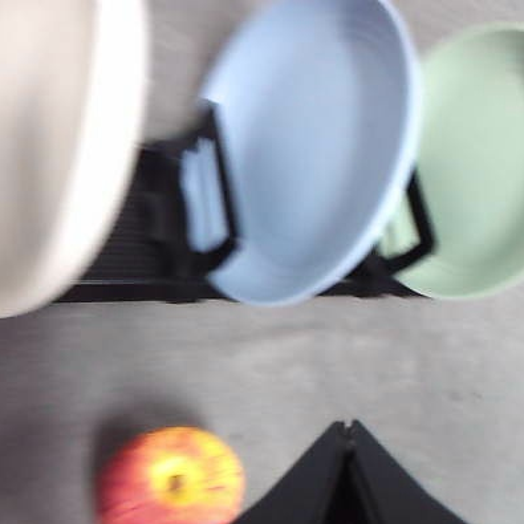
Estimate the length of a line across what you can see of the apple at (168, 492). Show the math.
Real size ≈ 7.2 cm
Endpoints: (97, 492), (243, 492)
Size in the image = 243 - 97 = 146 px
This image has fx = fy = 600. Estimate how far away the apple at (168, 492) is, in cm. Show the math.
Distance = focal length × real size / size in the image = 600 × 7.2 / 146 = 29.6 cm
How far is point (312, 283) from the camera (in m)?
0.333
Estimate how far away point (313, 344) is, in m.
0.447
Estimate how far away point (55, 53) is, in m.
0.281
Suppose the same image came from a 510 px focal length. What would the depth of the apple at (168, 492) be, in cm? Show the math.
Distance = focal length × real size / size in the image = 510 × 7.2 / 146 = 25.2 cm
